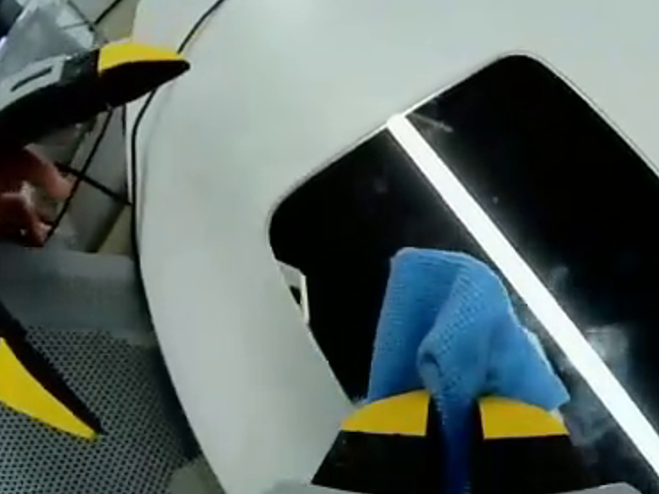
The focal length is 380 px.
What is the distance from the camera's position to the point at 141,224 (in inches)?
9.47

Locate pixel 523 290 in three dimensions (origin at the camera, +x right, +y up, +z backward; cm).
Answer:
(7.1, -1.7, -12.6)

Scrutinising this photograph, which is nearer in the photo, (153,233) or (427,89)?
(427,89)

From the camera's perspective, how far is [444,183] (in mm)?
151

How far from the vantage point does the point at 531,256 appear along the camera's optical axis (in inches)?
5.04

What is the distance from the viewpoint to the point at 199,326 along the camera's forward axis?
0.631 feet

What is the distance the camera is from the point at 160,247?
0.223m

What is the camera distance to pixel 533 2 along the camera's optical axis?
0.536 feet

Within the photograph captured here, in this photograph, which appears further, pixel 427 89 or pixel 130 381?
pixel 130 381

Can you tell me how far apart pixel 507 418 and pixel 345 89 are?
177mm

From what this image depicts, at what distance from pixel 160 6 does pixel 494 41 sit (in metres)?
0.436

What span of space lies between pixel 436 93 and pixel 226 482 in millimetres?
225

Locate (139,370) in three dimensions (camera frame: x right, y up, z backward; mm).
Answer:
(-122, -74, -202)

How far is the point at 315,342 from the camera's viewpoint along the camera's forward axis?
157mm

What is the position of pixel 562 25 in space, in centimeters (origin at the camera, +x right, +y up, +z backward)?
(12.1, 12.5, -15.2)

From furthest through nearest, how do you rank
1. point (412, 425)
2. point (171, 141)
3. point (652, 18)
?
point (171, 141) → point (652, 18) → point (412, 425)

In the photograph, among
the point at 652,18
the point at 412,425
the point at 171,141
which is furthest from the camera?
the point at 171,141

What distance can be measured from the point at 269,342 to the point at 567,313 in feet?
0.423

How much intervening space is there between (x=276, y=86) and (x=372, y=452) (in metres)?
0.209

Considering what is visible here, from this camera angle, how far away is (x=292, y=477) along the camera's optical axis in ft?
0.492

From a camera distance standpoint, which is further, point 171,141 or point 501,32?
point 171,141

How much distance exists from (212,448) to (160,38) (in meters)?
0.380

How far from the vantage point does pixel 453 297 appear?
110 mm
